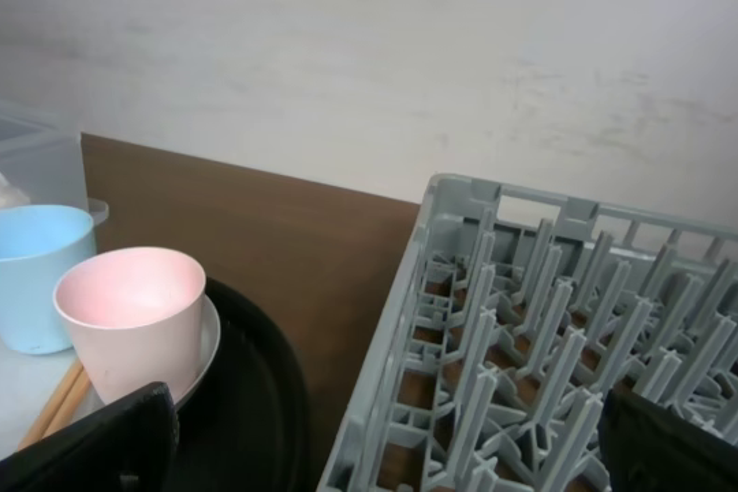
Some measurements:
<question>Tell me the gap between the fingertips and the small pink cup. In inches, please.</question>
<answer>10</answer>
